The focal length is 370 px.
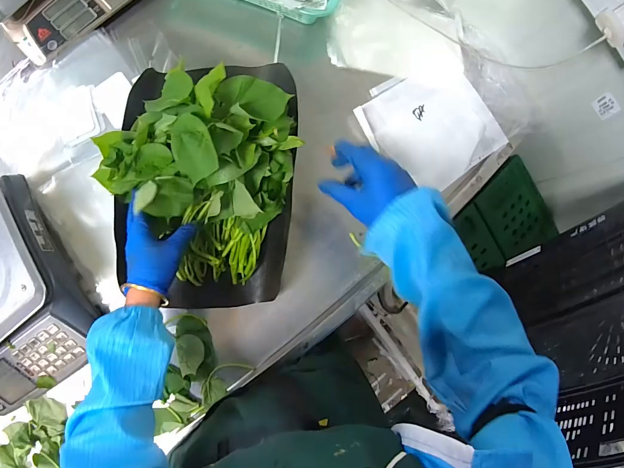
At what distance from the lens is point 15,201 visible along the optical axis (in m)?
0.42

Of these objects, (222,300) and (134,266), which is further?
(222,300)

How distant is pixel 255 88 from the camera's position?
17.34 inches

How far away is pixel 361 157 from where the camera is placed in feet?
1.31

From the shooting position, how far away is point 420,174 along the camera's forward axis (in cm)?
60.0

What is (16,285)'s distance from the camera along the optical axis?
38.6cm

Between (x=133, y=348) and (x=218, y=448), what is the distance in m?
0.14

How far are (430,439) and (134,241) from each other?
0.38m

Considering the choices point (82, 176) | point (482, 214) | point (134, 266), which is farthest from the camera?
point (482, 214)

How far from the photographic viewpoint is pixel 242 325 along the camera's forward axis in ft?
1.80

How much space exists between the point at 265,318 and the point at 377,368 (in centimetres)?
91.7

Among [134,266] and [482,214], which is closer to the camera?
[134,266]

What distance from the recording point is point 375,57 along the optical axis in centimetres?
60.2

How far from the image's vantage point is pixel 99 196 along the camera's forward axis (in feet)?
1.70

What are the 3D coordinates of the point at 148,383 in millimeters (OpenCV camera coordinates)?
(-165, 154, 330)

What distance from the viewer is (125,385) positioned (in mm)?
315

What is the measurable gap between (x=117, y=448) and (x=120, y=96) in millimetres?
511

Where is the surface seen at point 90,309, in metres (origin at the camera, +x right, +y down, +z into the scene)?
(-0.330, 0.111, 0.473)

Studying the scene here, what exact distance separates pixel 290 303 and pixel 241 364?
12.4 centimetres

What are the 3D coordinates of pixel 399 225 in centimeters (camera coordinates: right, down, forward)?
(8.3, -0.9, 34.2)

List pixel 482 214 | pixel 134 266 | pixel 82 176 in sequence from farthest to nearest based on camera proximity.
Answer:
1. pixel 482 214
2. pixel 82 176
3. pixel 134 266

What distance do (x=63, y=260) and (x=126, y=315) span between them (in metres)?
0.21
